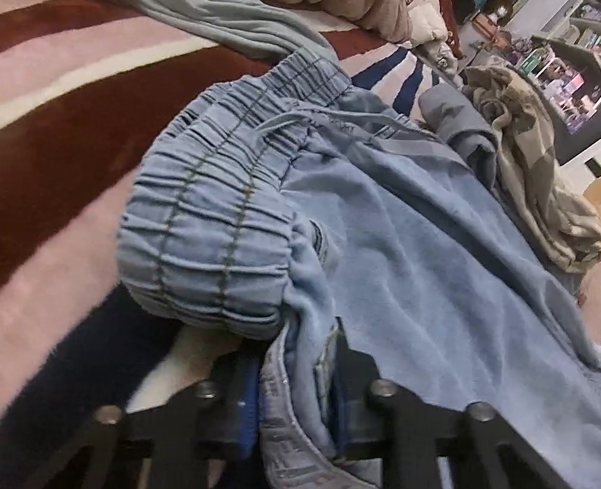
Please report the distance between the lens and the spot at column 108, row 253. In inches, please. 4.5
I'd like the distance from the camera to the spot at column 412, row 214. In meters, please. 0.196
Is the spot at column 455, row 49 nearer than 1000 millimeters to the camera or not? No.
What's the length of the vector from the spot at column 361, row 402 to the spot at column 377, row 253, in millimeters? 100
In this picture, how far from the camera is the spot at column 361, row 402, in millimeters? 80
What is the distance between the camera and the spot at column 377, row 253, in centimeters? 16.9
